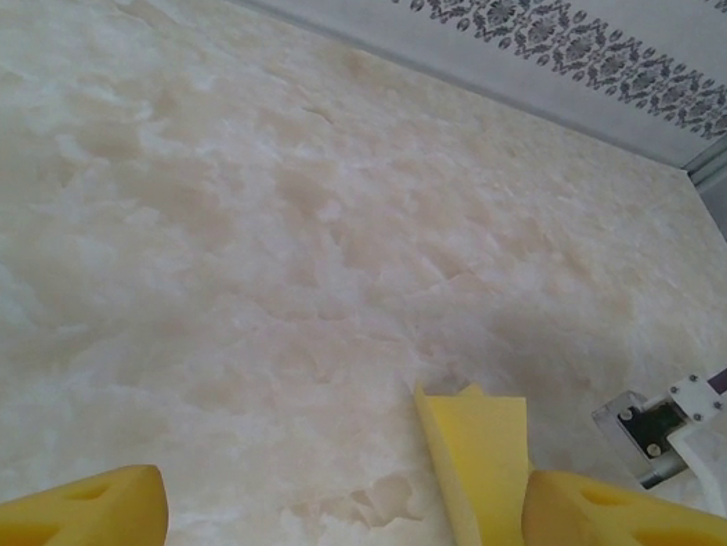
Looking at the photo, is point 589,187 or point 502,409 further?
point 589,187

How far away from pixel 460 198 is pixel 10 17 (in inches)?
14.34

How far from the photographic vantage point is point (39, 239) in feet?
0.93

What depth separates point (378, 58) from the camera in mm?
555

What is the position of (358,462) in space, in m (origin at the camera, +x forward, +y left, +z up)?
(0.305, 0.003, -0.108)

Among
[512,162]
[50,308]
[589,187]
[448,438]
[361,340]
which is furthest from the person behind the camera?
[589,187]

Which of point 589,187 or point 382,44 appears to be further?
point 589,187

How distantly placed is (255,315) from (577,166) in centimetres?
46.6

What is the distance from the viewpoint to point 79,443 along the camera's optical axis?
24.1 centimetres

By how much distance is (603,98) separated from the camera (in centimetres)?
71.7

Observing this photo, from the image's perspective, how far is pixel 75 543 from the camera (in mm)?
63

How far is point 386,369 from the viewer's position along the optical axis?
350 millimetres

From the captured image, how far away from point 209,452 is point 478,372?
201 mm

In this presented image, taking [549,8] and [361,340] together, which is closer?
[361,340]

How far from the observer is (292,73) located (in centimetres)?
47.2

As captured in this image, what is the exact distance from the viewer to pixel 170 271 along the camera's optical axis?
31.2 centimetres

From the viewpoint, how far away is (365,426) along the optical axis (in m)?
0.32

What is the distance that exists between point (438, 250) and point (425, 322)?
75 mm

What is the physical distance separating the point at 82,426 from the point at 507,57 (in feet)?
1.93

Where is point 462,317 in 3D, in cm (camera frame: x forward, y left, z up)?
(41.1, -7.4, -3.3)

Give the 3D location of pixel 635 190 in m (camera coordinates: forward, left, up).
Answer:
(0.685, -0.334, 0.102)

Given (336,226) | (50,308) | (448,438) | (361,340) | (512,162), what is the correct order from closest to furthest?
(50,308) → (448,438) → (361,340) → (336,226) → (512,162)

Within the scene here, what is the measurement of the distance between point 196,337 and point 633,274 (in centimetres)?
46.3
